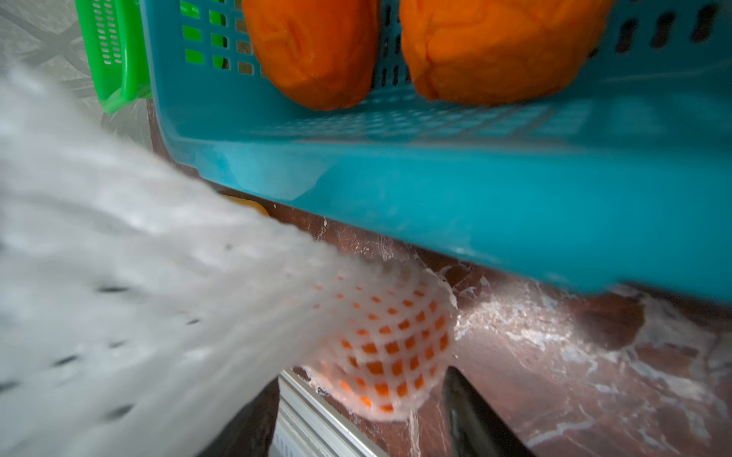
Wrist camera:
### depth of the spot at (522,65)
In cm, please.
7.7

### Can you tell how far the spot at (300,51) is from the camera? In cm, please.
12.2

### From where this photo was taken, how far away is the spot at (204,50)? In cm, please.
14.7

